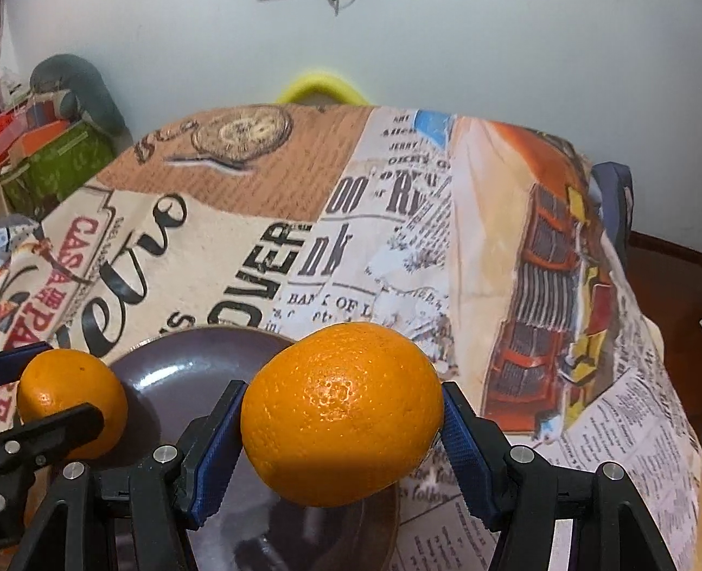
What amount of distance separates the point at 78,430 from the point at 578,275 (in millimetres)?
337

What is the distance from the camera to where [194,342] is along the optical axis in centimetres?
18.7

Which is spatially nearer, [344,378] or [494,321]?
[344,378]

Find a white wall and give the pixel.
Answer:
(514, 44)

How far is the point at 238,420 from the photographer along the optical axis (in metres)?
0.10

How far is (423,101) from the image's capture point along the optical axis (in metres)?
0.99

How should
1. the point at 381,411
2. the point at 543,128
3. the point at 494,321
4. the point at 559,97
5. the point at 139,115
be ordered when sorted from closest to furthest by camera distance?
the point at 381,411, the point at 494,321, the point at 559,97, the point at 543,128, the point at 139,115

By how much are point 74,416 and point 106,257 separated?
0.23m

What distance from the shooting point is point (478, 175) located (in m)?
0.29

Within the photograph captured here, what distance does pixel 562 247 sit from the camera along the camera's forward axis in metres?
0.24

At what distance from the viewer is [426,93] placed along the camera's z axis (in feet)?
3.18

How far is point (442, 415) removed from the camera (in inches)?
3.69

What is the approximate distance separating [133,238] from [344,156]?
240 mm

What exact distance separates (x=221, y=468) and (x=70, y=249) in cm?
35.2

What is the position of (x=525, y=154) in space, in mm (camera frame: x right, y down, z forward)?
(191, -145, 311)

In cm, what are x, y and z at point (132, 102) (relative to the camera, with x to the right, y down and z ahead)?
(-91.1, -79.3, 104.1)

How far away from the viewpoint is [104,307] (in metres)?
0.22

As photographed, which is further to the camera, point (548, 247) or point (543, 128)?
point (543, 128)
